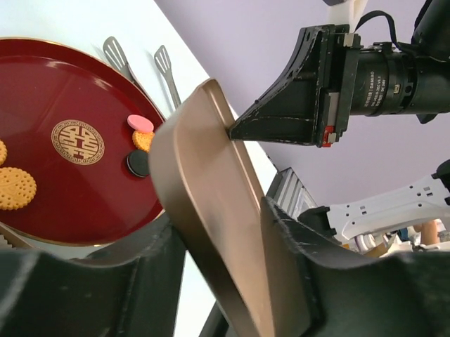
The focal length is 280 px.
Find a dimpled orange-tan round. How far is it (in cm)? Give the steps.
Pixel: (17, 185)
Edge pixels: (18, 168), (18, 208)
Apparent size = 208 - 168 = 40 px
Actual size ≈ 4.4 cm
Depth = focal length × actual size / apparent size = 280 × 4.4 / 40 = 30.8 cm
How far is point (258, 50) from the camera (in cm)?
73.7
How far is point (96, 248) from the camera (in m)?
0.337
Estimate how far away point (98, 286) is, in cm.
5.0
